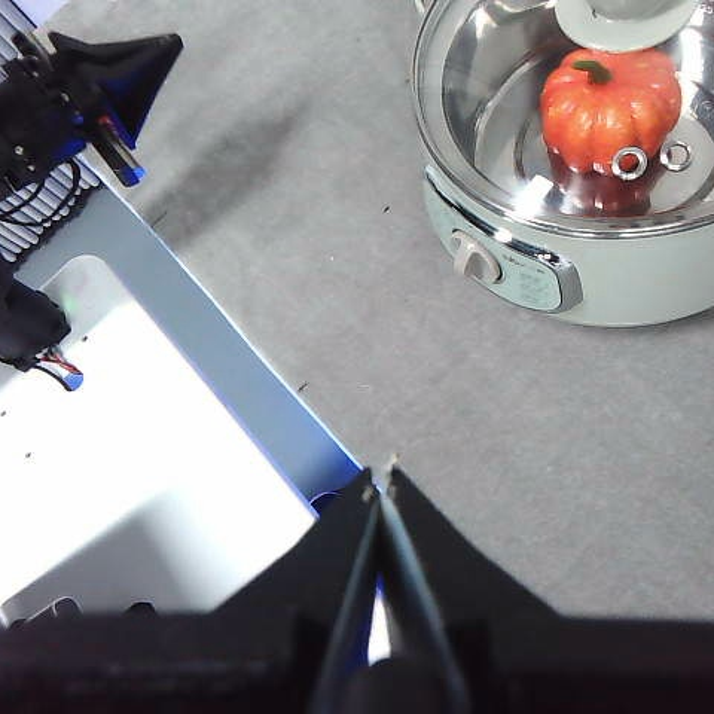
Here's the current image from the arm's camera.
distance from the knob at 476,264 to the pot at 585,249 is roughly 7 centimetres
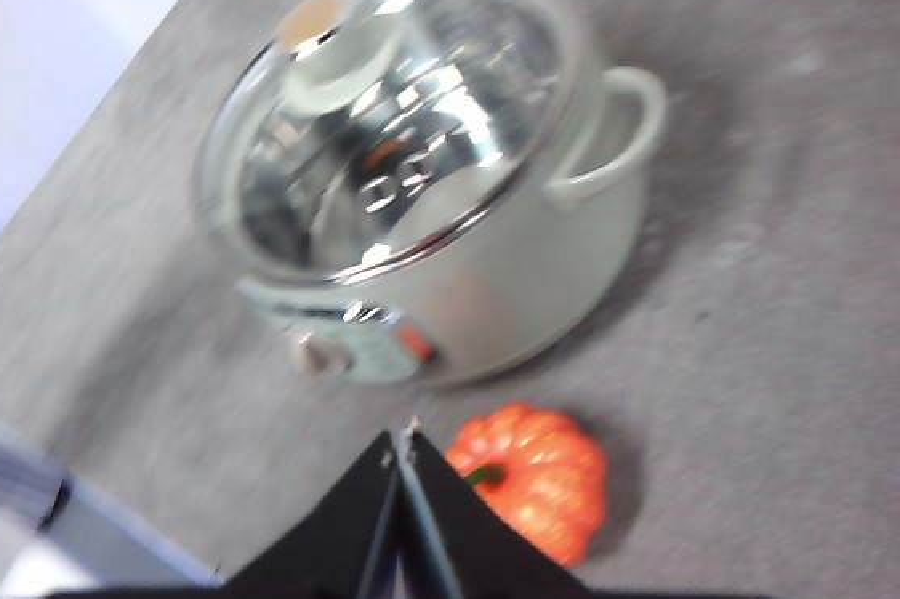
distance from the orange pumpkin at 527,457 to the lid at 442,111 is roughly 25 centimetres
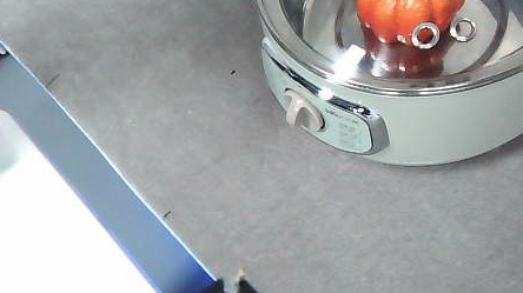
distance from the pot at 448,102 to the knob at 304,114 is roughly 10 centimetres
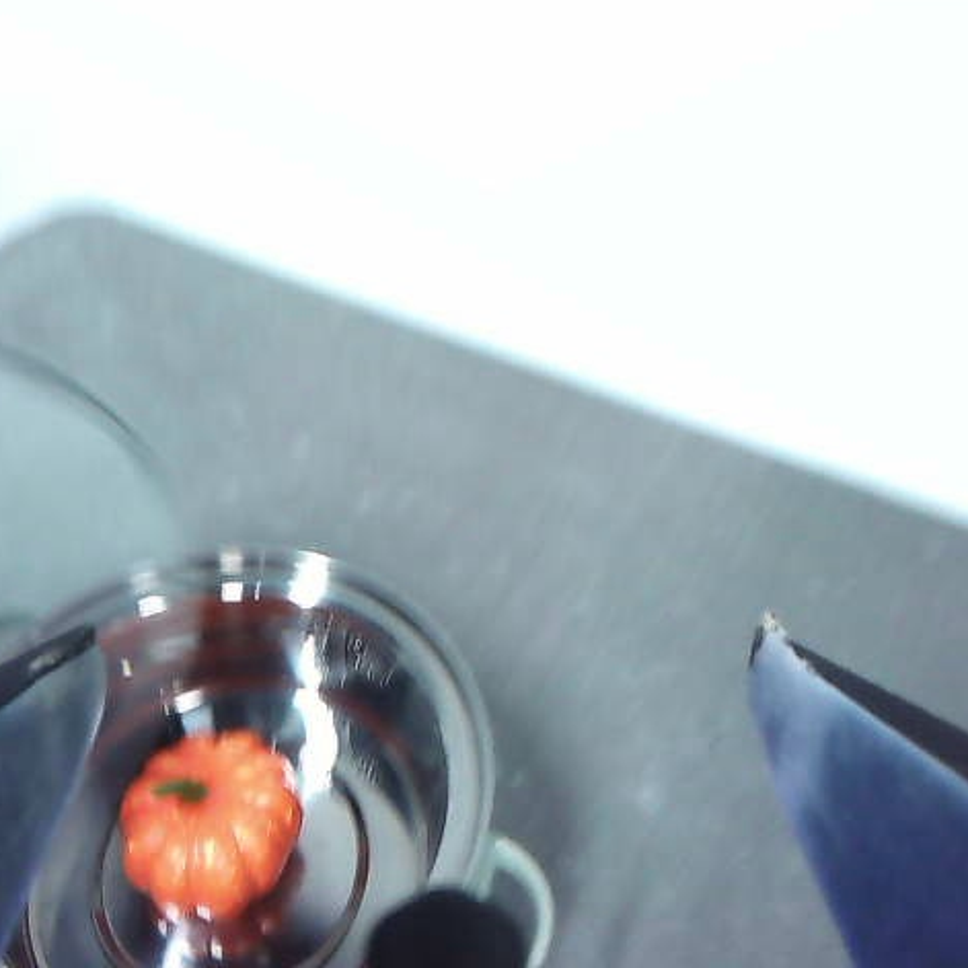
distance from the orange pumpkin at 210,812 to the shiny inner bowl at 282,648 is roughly 9 centimetres
